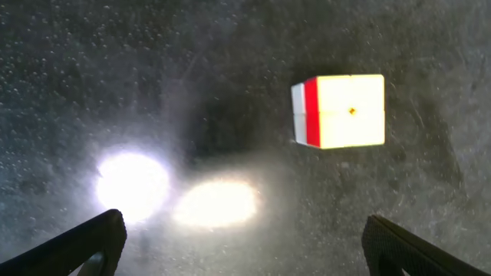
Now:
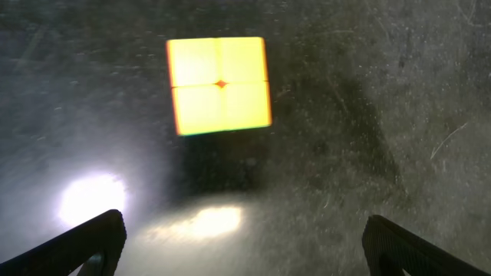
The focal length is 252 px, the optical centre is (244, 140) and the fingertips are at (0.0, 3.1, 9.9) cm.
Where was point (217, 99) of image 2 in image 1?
[348, 122]
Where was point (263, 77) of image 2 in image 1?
[383, 107]
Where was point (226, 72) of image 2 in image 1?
[356, 102]
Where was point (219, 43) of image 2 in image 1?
[353, 79]
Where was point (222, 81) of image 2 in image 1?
[352, 109]
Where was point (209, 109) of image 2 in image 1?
[342, 129]
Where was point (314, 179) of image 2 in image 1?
[393, 181]
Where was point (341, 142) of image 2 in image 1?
[417, 152]
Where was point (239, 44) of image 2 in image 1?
[367, 80]
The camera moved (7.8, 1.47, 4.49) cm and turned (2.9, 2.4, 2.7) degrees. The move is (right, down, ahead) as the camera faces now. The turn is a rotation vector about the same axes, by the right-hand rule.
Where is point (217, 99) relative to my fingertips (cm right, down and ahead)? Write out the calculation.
Same point in image 1: (348, 122)
Lens distortion: small
Corrected for the turn = (348, 122) rotated by (-2.9, -2.4, -2.7) degrees = (335, 130)
Shift in x = 335 − 217 = 118 px
Pixels from centre = 335 − 244 = 91 px
Depth = (focal length × move right − pixels from centre × move ahead) ÷ shift = (252 × 7.8 − 91 × 4.49) ÷ 118 = (1965.6 − 408.59) ÷ 118 = 1557.01 ÷ 118 = 13.2 cm
Right of the camera = (x − centre x) × depth ÷ focal length = (217 − 244) × 13.2 ÷ 252 = -1.4 cm
Down from the camera = (y − centre y) × depth ÷ focal length = (99 − 140) × 13.2 ÷ 252 = -2.1 cm
From the fingertips = (right, down, depth) − fingertips = (-1.4, -2.1, 13.2) − (0.0, 3.1, 9.9) = (-1.4, -5.2, 3.3) cm
Is that point where the fingertips would close? no
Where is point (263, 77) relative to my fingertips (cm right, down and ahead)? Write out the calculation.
Same point in image 1: (383, 107)
Lens distortion: small
Corrected for the turn = (383, 107) rotated by (-2.9, -2.4, -2.7) degrees = (367, 114)
Shift in x = 367 − 263 = 104 px
Pixels from centre = 367 − 244 = 123 px
Depth = (focal length × move right − pixels from centre × move ahead) ÷ shift = (252 × 7.8 − 123 × 4.49) ÷ 104 = (1965.6 − 552.27) ÷ 104 = 1413.33 ÷ 104 = 13.6 cm
Right of the camera = (x − centre x) × depth ÷ focal length = (263 − 244) × 13.6 ÷ 252 = 1.0 cm
Down from the camera = (y − centre y) × depth ÷ focal length = (77 − 140) × 13.6 ÷ 252 = -3.4 cm
From the fingertips = (right, down, depth) − fingertips = (1.0, -3.4, 13.6) − (0.0, 3.1, 9.9) = (1.0, -6.5, 3.7) cm
Is that point where the fingertips would close? no
